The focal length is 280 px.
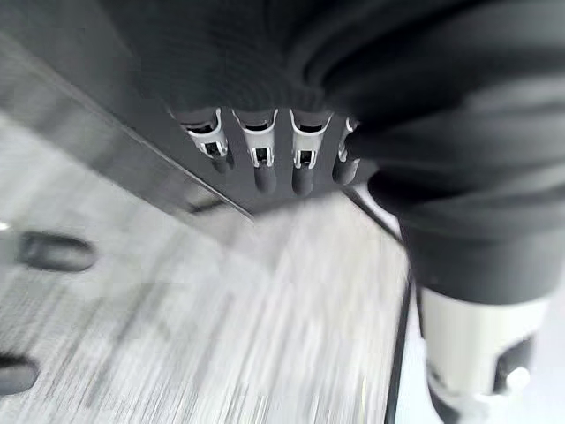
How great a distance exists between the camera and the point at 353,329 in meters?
1.074

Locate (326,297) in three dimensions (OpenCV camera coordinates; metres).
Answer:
(0.135, 0.245, 0.995)

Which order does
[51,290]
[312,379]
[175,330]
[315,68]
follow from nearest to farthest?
[315,68], [51,290], [175,330], [312,379]

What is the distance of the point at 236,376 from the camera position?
73.3 centimetres

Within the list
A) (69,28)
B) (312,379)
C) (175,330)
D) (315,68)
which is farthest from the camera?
(312,379)

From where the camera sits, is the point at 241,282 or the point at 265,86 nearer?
the point at 265,86

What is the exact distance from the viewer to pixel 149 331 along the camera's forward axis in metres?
0.603

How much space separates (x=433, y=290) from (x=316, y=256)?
35.89 inches

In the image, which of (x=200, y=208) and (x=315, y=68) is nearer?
(x=315, y=68)

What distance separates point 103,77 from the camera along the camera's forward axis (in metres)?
0.332

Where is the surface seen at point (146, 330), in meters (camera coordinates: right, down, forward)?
(-0.308, 0.219, 0.599)

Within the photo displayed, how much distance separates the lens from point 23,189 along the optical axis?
1.615 ft

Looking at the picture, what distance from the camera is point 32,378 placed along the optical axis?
1.553 feet

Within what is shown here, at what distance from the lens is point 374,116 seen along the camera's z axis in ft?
0.207

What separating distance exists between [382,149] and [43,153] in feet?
2.200

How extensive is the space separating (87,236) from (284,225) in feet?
1.712

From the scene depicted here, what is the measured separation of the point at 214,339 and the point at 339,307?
0.503 metres

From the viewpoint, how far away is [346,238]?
43.15 inches

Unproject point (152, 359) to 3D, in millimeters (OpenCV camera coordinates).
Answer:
(-295, 283, 602)

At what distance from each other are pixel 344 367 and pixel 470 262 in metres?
1.090

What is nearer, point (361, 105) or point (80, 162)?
point (361, 105)

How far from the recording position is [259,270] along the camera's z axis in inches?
32.26

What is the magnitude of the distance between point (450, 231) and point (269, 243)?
0.798 m
